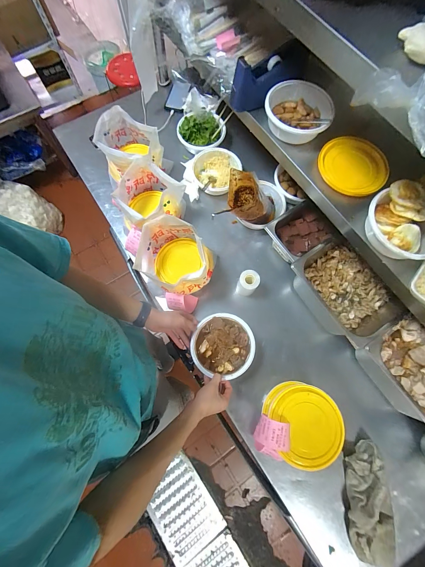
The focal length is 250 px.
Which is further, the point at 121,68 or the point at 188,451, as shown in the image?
the point at 121,68

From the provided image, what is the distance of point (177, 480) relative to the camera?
51.93 inches

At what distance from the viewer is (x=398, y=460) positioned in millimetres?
669

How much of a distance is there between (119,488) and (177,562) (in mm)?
1291

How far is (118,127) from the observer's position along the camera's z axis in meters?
0.812

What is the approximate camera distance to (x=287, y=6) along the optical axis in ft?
1.426

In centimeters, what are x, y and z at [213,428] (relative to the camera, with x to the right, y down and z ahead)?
(0.7, 78.2, 134.3)

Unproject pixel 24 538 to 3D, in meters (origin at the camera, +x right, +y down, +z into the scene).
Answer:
(-0.150, 0.204, 0.199)

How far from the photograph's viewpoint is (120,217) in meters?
0.854

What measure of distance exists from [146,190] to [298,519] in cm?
100.8

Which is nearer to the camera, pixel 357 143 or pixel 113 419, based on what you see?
pixel 113 419

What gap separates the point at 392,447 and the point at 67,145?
4.922 ft

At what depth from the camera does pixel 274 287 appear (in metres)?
0.815

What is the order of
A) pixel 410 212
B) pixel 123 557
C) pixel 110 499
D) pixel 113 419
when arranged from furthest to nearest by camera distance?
pixel 123 557
pixel 410 212
pixel 110 499
pixel 113 419

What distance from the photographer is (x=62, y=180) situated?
1.719 m

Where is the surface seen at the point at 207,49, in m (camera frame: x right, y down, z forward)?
(-0.015, -0.683, 0.726)

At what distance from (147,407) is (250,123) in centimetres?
76.2

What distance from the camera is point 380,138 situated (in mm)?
795

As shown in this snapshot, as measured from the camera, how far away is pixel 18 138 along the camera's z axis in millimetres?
1559

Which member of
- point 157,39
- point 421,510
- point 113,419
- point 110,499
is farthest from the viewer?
point 157,39

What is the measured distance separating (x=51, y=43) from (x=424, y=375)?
294.4cm

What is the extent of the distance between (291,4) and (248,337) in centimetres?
68.0
